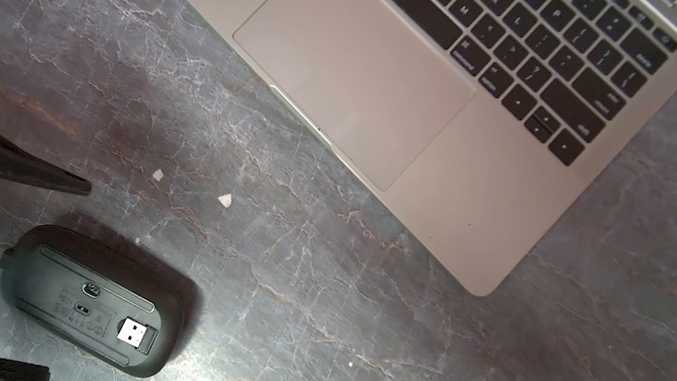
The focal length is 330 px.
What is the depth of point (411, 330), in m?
0.207
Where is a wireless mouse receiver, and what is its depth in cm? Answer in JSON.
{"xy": [137, 334], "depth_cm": 18.8}
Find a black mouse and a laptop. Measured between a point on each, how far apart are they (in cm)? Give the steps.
Black mouse: pixel (71, 295), depth ≈ 19.0 cm
Laptop: pixel (360, 72), depth ≈ 21.1 cm
Offset across the image ≈ 21.5 cm
Depth offset = 21.1 − 19.0 = 2.1 cm
Distance = √(offset across the image² + depth offset²) = √(21.5² + 2.1²) = 21.6 cm
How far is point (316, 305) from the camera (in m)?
0.210
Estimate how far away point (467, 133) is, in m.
0.205
